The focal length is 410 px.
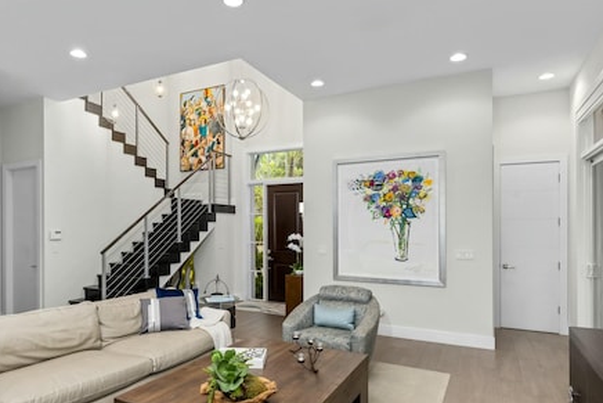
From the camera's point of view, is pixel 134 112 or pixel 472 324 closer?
pixel 472 324

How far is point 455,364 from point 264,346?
2.05m

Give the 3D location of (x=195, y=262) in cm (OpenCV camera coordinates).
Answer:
(-201, 115, 739)

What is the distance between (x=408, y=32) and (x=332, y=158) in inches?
76.2

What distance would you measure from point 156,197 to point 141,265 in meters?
1.57

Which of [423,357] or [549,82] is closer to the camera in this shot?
[423,357]

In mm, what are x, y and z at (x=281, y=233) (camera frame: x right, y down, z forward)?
(-387, 587, 7269)

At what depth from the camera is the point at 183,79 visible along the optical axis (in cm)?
792

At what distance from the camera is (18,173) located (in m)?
5.17

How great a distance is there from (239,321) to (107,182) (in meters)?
2.88

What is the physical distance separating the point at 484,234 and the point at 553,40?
6.37 ft

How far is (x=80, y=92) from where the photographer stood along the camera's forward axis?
16.3 ft

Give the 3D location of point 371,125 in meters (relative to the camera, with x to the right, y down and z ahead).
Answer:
(0.85, -0.93, 5.31)

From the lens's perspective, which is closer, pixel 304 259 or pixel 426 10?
pixel 426 10

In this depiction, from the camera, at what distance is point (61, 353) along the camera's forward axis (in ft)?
8.74

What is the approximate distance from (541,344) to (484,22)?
11.5 feet

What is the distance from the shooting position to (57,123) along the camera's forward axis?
5.20 meters

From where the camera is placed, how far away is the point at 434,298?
484cm

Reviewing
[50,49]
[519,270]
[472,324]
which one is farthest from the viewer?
[519,270]

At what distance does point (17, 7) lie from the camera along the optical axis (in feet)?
10.1

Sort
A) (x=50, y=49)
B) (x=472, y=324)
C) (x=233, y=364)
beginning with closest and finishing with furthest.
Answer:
(x=233, y=364) < (x=50, y=49) < (x=472, y=324)

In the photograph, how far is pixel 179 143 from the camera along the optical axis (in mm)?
7758

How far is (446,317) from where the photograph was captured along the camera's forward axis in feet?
15.7
